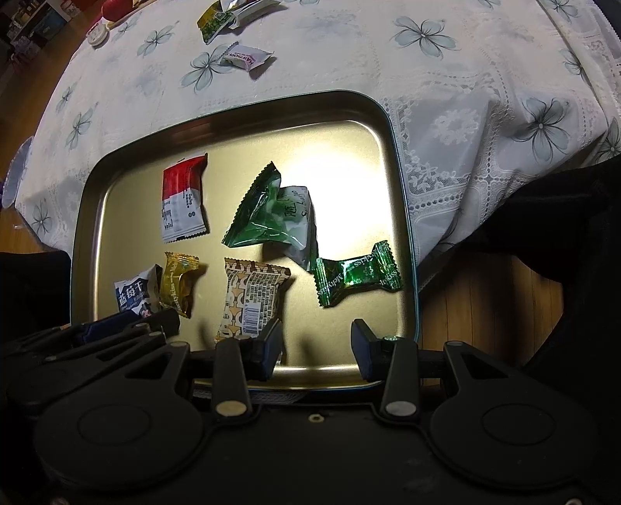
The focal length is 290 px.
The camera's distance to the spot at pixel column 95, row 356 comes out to 90 mm.
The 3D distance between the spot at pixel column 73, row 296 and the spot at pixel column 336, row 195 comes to 272 mm.
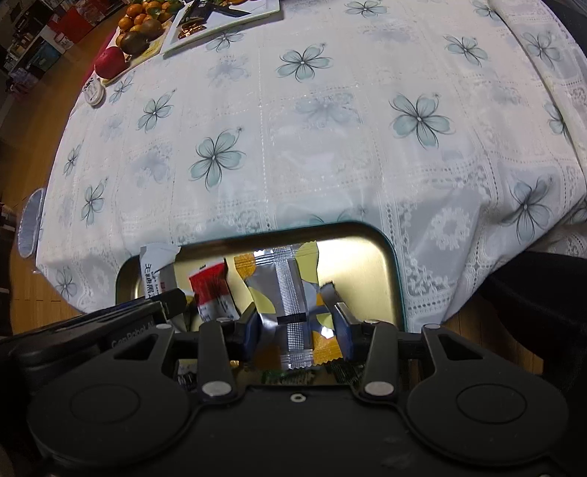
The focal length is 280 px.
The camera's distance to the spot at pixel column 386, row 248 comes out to 237 mm.
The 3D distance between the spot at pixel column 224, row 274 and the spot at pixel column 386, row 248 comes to 162 mm.
